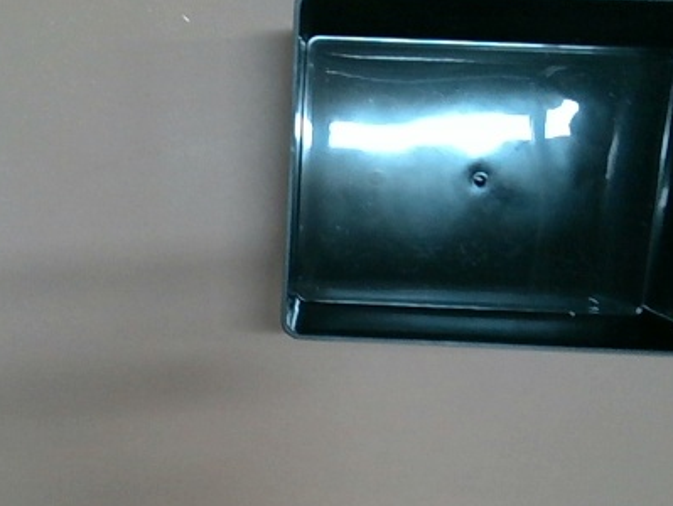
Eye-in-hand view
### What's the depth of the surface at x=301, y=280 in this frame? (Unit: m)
0.561 meters

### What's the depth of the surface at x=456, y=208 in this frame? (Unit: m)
0.564 meters

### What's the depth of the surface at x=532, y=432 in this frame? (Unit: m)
0.588 meters

